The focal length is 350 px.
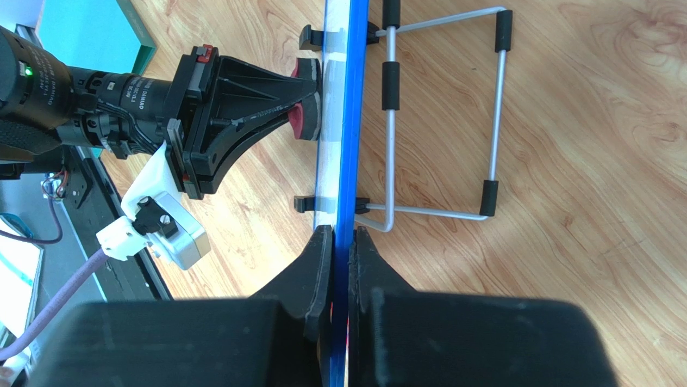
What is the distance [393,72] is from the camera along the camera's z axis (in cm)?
25.6

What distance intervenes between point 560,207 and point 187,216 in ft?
0.82

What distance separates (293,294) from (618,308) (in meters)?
0.25

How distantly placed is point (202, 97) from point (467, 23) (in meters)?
0.21

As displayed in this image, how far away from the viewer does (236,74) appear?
281 millimetres

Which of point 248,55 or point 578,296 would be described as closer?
point 578,296

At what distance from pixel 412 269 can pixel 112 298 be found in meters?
0.53

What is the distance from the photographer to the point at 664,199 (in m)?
0.22

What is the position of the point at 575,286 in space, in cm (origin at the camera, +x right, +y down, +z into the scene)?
(16.2, 6.5, 24.4)

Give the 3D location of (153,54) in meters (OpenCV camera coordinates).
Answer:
(-0.260, -0.190, 0.472)

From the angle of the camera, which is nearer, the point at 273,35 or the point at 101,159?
the point at 273,35

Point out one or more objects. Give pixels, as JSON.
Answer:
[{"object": "bent wire stand", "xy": [441, 112]}]

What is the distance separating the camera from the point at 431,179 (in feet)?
0.95

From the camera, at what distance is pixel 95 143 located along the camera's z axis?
0.828 ft

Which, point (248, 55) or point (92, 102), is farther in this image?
point (248, 55)

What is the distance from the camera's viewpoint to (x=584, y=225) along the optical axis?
9.41 inches

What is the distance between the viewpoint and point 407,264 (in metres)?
0.31

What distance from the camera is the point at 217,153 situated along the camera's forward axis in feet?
0.81
